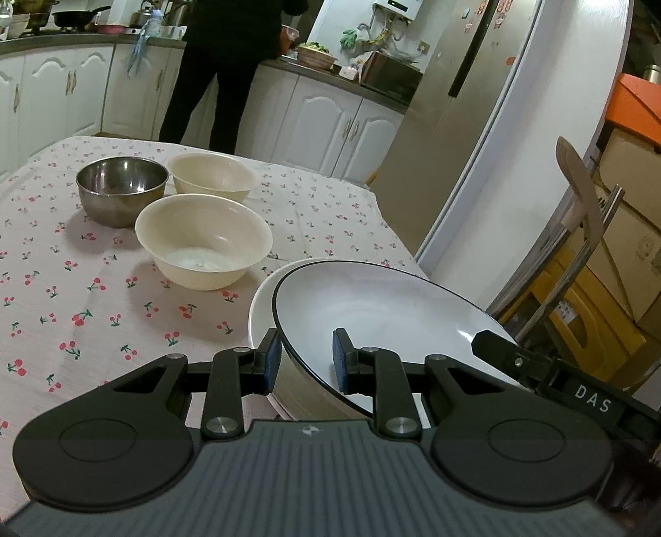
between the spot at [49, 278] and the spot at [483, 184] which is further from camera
The spot at [483, 184].
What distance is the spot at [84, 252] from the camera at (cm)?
19.5 cm.
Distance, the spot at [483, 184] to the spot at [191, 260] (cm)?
55.8 cm.
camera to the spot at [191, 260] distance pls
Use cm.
23.5 cm.
